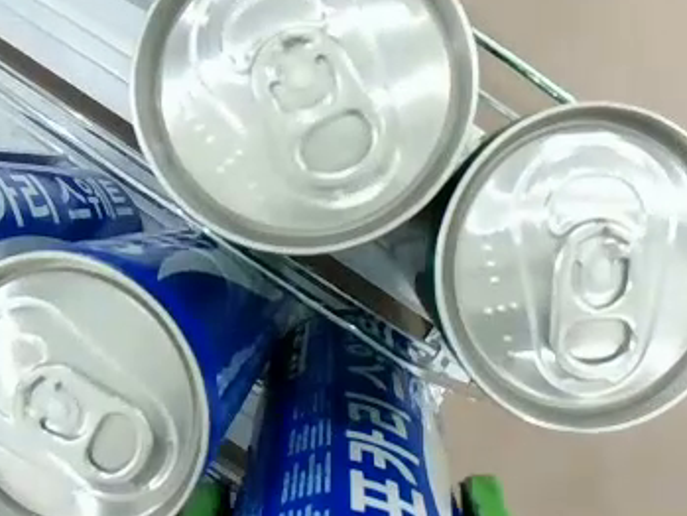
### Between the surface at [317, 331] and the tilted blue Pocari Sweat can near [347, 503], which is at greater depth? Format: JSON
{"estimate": "surface at [317, 331]"}

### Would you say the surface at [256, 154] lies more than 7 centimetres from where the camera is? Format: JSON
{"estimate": true}

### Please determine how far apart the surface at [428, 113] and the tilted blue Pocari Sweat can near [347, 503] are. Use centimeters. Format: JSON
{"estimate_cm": 6.5}

